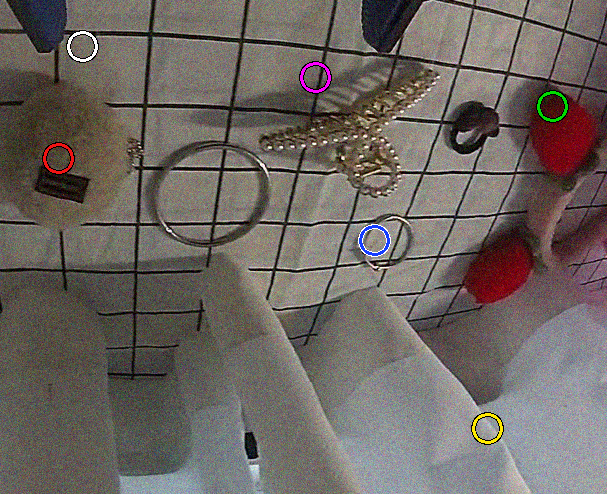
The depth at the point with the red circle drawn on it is 8.3 inches.
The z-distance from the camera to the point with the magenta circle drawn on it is 10.7 inches.
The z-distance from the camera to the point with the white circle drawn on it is 8.6 inches.
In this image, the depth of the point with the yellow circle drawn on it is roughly 13.2 inches.
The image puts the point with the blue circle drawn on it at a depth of 14.7 inches.
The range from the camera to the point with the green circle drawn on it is 12.9 inches.
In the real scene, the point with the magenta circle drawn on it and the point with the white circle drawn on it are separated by 5.0 inches, point to point.
